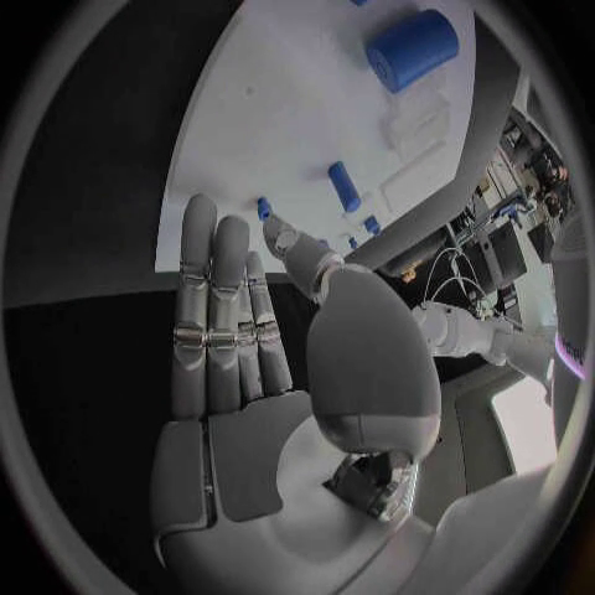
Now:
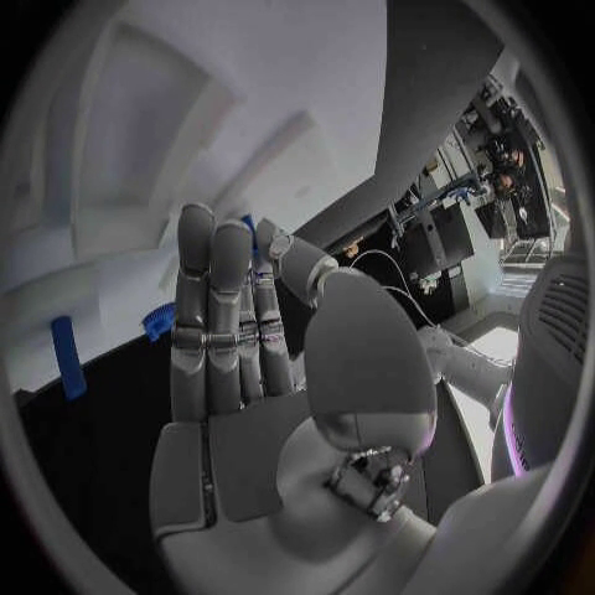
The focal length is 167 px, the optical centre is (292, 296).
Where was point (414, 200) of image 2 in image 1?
[469, 221]
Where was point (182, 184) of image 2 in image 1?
[407, 150]
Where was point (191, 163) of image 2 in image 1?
[414, 143]
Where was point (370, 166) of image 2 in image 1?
[452, 173]
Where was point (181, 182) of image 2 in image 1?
[407, 149]
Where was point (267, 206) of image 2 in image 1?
[413, 181]
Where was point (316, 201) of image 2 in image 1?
[425, 190]
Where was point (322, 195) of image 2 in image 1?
[429, 187]
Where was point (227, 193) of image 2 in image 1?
[410, 164]
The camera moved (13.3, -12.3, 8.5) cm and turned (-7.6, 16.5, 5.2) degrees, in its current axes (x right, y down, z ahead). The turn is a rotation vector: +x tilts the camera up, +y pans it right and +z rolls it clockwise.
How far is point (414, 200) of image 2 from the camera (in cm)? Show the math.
Match in image 1: (469, 221)
Lens distortion: too large to triangulate
Depth by eye: about 136.7 cm
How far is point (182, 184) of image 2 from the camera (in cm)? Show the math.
Match in image 1: (407, 150)
Lens distortion: too large to triangulate
Depth by eye: about 6.4 cm
